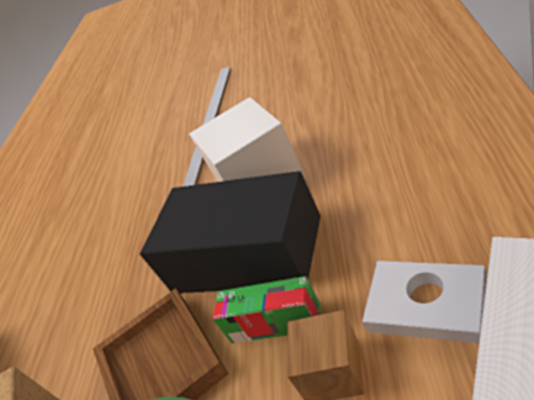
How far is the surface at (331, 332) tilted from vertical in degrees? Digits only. 90
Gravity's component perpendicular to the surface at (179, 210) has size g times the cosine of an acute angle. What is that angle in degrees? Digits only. 0
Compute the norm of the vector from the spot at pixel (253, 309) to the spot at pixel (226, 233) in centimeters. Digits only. 5.0
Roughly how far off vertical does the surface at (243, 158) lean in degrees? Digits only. 0
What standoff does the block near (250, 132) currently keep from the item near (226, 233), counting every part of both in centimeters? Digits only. 0.5
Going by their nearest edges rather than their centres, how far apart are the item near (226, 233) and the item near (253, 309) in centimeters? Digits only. 1.3
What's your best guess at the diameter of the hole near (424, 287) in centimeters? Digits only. 2.0
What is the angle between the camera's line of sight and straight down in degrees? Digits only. 51
